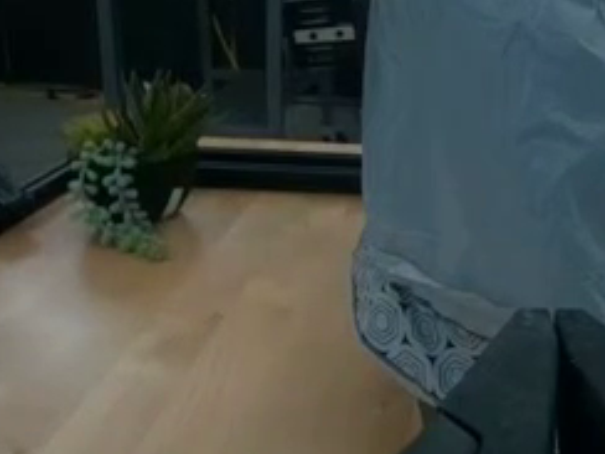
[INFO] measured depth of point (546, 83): 26.4 cm.
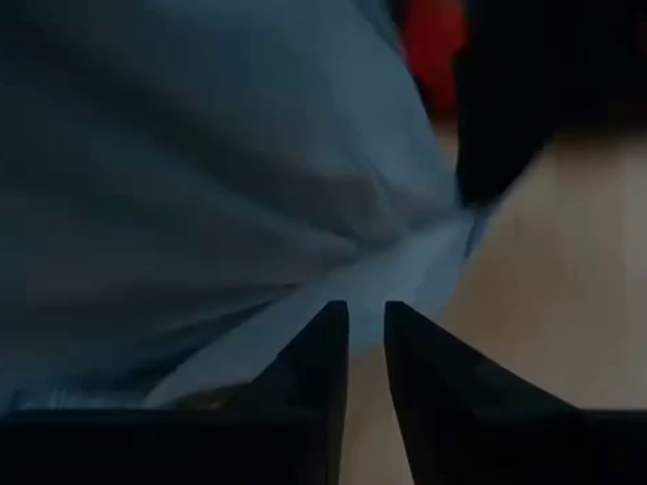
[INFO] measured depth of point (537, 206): 28.1 cm.
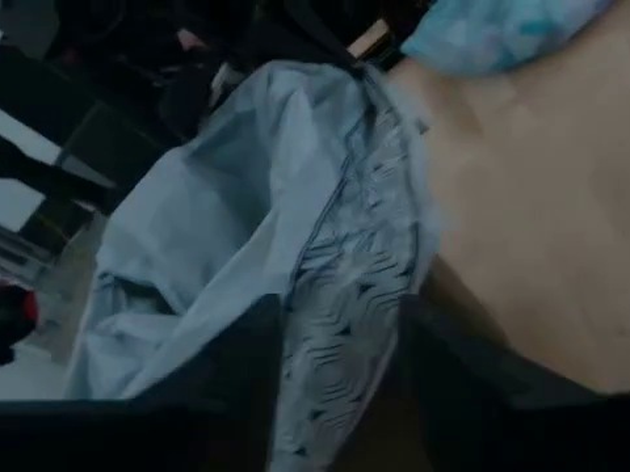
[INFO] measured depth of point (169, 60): 26.7 cm.
